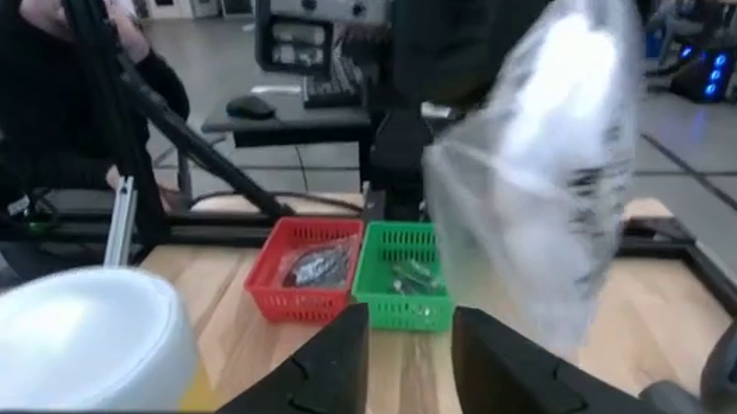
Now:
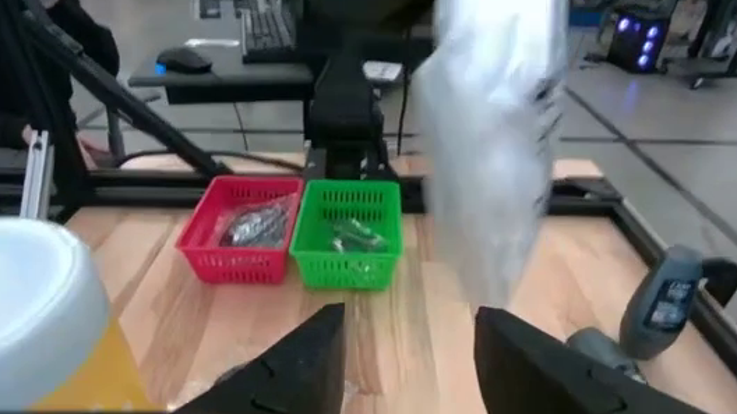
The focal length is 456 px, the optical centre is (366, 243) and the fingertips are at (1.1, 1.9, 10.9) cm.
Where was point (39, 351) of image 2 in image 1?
[143, 395]
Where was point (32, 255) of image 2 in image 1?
[135, 304]
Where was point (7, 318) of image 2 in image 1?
[116, 362]
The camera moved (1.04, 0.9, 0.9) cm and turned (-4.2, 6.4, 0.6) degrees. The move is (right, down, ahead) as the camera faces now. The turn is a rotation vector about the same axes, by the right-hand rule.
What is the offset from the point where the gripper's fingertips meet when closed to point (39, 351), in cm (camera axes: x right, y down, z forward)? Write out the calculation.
In image 1: (143, 395)
Lens distortion: small
With the camera's turn undone = (143, 395) rotated by (4.2, -6.4, -0.6) degrees = (83, 370)
Shift in x = 83 - 39 = 44 px
Pixels from centre = 83 - 366 = -283 px
Depth = (focal length * move right - pixels from centre * move ahead) / shift = (456 * 1.04 - (-283) * 0.9) / 44 = (474.24 - (-254.7)) / 44 = 728.94 / 44 = 16.6 cm
Right of the camera: about -12.1 cm
Down from the camera: about 4.0 cm
From the fingertips = (right, down, depth) - fingertips = (-12.1, 4.0, 16.6) - (1.1, 1.9, 10.9) = (-13.2, 2.1, 5.7) cm
Between the fingers? no
